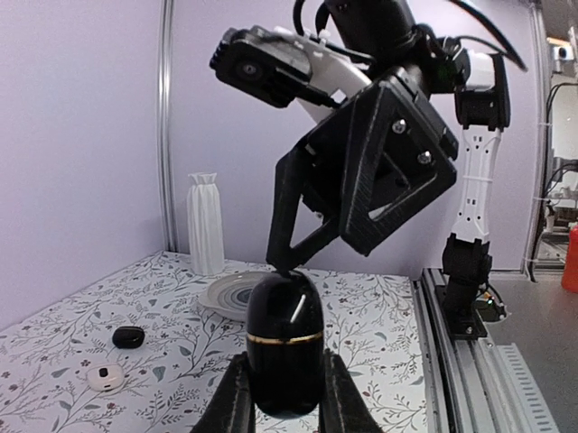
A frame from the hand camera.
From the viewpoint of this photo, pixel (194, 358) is 0.41 m away.
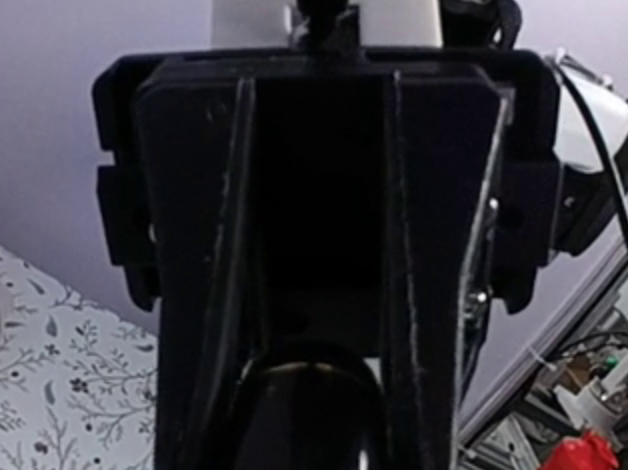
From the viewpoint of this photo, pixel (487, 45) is 0.23 m away.
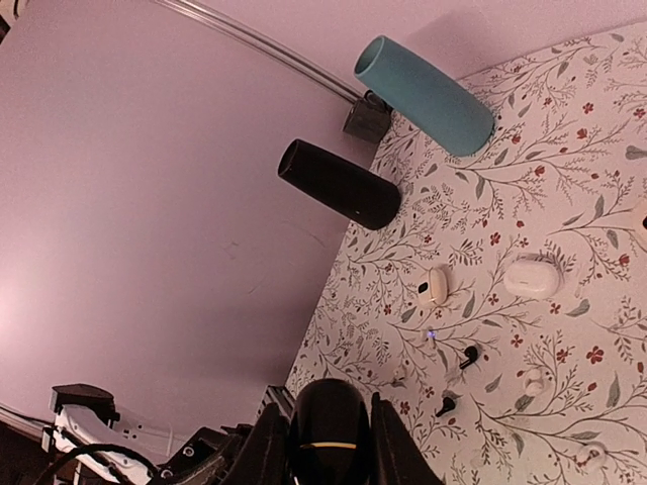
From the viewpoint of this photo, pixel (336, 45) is 0.65 m away.
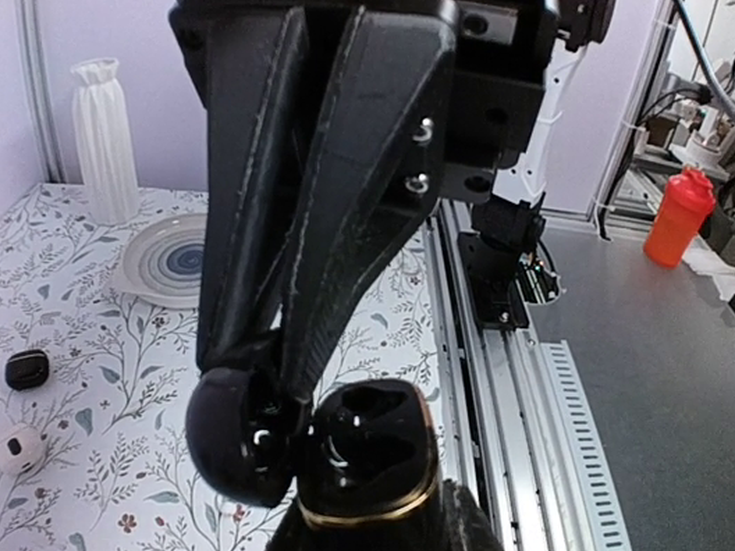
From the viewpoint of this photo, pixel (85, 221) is 0.65 m away.
